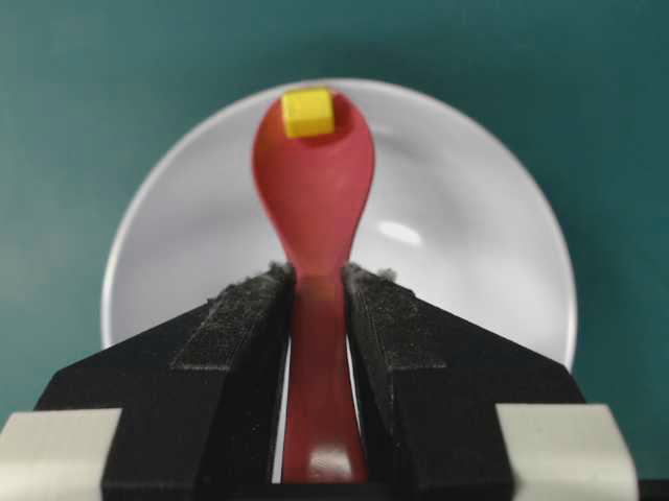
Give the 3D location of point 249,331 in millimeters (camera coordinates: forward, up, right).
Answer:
(103, -11, -12)

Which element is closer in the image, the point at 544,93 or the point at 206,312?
the point at 206,312

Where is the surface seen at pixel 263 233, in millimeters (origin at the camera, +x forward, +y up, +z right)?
(266, 11, -26)

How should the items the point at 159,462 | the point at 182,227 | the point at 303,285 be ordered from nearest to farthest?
the point at 159,462
the point at 303,285
the point at 182,227

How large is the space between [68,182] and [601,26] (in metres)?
0.246

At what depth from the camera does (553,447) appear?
77mm

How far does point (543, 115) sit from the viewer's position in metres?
0.294

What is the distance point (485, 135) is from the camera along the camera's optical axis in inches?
8.96

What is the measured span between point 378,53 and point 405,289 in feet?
0.649

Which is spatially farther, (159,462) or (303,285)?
(303,285)

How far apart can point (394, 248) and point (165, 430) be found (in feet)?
0.662

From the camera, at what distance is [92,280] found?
29.6 cm

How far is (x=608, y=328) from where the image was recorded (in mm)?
278

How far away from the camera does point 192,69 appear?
308 millimetres

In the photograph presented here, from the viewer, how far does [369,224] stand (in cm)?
27.3

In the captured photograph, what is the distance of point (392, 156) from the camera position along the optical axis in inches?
10.17

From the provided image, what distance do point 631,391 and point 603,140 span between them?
0.347 feet

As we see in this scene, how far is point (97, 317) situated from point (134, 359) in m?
0.219

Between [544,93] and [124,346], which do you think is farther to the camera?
[544,93]

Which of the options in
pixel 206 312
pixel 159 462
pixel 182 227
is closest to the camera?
pixel 159 462

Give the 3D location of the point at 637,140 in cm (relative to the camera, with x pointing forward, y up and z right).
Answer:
(28.9, 5.1, 13.0)

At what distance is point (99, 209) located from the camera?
0.301 metres

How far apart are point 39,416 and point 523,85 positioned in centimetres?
26.7
